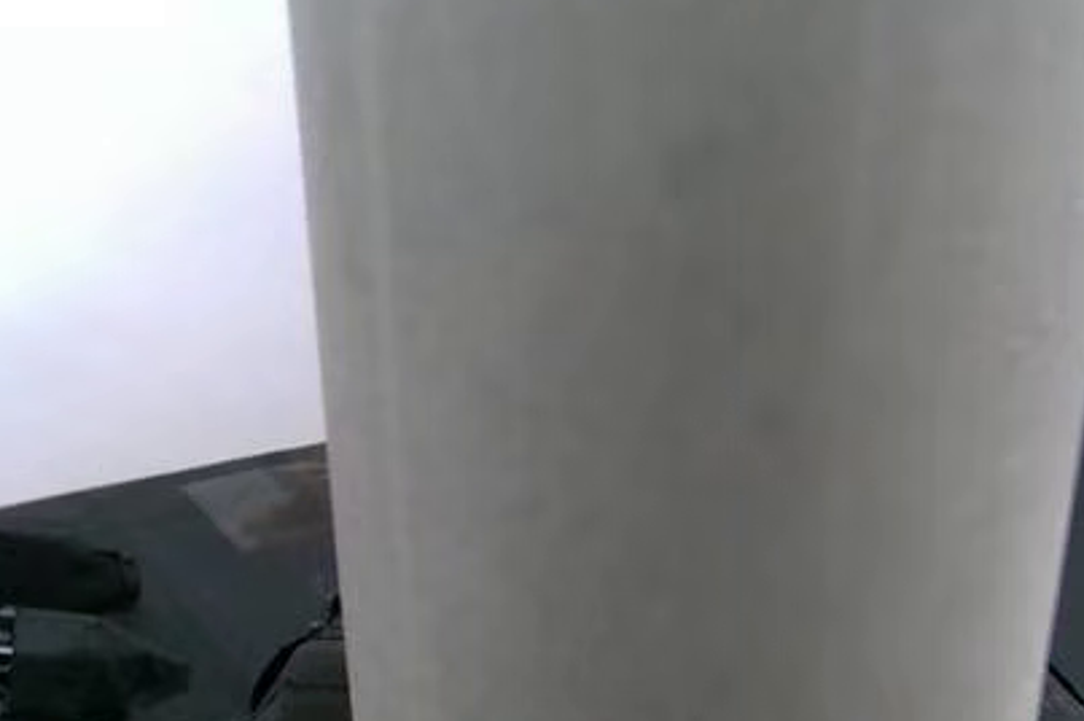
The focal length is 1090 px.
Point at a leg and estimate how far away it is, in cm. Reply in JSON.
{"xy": [695, 474], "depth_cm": 4.9}
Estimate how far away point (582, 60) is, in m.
0.05
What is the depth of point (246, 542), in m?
0.40
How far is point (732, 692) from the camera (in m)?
0.05
